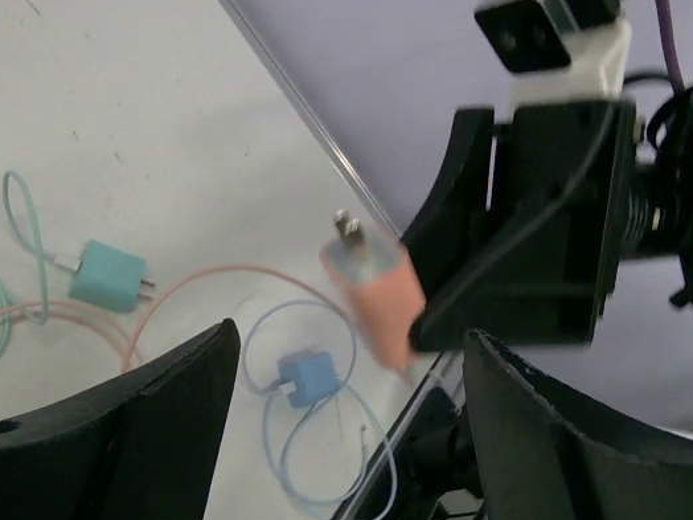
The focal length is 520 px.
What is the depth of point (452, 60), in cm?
62.8
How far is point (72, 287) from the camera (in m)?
0.38
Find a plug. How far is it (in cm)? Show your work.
Pixel: (109, 279)
Edge pixels: (104, 307), (123, 251)
Apparent size = sqrt((123 - 104)**2 + (307 - 251)**2) = 59 px
True size ~ 4.5 cm
Depth = focal length * true size / apparent size = 520 * 4.5 / 59 = 39.7 cm
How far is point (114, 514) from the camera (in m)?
0.08
